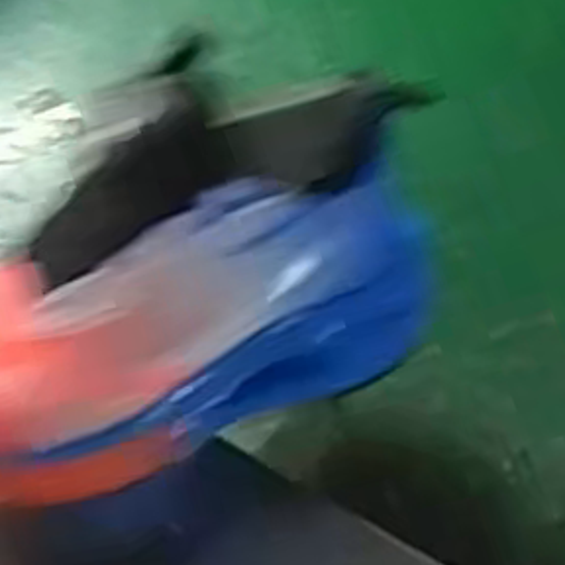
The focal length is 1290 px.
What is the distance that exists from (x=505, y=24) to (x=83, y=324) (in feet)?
1.261

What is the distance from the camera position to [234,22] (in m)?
0.755

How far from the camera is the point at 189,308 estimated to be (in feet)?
1.479

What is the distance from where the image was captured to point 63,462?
43.6 centimetres

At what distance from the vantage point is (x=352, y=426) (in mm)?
563

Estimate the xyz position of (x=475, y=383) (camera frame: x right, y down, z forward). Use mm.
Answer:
(85, 44, 580)

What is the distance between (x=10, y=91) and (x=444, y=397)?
299 millimetres

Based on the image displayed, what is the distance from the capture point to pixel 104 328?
442 mm

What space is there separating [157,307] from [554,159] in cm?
30.4

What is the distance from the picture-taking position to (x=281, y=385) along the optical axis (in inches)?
19.13

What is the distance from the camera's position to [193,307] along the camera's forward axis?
451 millimetres

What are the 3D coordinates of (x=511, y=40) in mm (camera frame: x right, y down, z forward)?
(129, -136, 721)

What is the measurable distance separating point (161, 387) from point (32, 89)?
311 millimetres

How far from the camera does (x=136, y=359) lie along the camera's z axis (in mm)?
443

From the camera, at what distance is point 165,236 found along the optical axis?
1.479 feet

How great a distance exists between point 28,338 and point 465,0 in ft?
1.350

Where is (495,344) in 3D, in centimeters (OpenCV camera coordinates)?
(9.6, 2.7, 59.7)

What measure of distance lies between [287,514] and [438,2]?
0.356 metres
